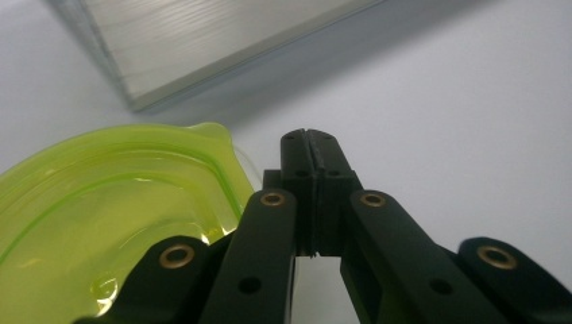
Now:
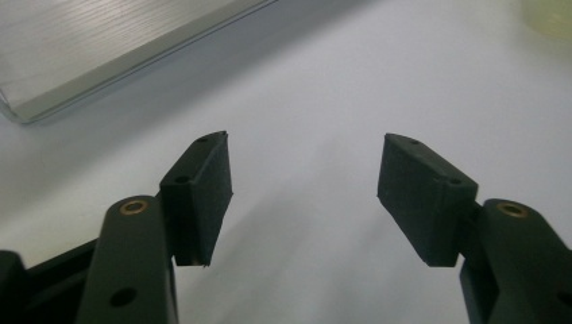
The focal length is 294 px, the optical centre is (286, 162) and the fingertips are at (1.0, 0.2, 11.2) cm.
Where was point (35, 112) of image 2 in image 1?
[148, 103]
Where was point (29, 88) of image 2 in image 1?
[146, 82]
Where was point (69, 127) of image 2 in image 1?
[172, 118]
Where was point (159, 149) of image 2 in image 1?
[247, 146]
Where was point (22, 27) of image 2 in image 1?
[138, 24]
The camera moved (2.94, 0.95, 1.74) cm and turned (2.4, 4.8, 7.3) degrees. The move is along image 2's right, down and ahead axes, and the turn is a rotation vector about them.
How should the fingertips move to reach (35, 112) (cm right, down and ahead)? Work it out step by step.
Match in image 1: (148, 103)
Lens distortion: small
With the camera's turn undone = (148, 103) rotated by (-2.4, -4.8, -7.3) degrees = (112, 134)
Parallax in x = 112 - 35 = 77 px
Pixels from centre = 112 - 286 = -174 px
Depth = (focal length * move right - pixels from centre * move ahead) / parallax = (294 * 2.94 - (-174) * 1.74) / 77 = (864.36 - (-302.76)) / 77 = 1167.12 / 77 = 15.2 cm
Right of the camera = (x - centre x) * depth / focal length = (35 - 286) * 15.2 / 294 = -13.0 cm
Down from the camera = (y - centre y) * depth / focal length = (112 - 162) * 15.2 / 294 = -2.6 cm
From the fingertips = (right, down, depth) - fingertips = (-13.0, -2.6, 15.2) - (1.0, 0.2, 11.2) = (-14.0, -2.8, 4.0) cm
Is that point where the fingertips would close? no
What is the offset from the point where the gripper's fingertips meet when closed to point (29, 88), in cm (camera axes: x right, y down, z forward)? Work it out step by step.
Match in image 1: (146, 82)
Lens distortion: small
With the camera's turn undone = (146, 82) rotated by (-2.4, -4.8, -7.3) degrees = (107, 112)
Parallax in x = 107 - 29 = 78 px
Pixels from centre = 107 - 286 = -179 px
Depth = (focal length * move right - pixels from centre * move ahead) / parallax = (294 * 2.94 - (-179) * 1.74) / 78 = (864.36 - (-311.46)) / 78 = 1175.82 / 78 = 15.1 cm
Right of the camera ≈ -13.4 cm
Down from the camera ≈ -3.8 cm
From the fingertips = (right, down, depth) - fingertips = (-13.4, -3.8, 15.1) - (1.0, 0.2, 11.2) = (-14.4, -4.0, 3.9) cm
Is that point where the fingertips would close? no
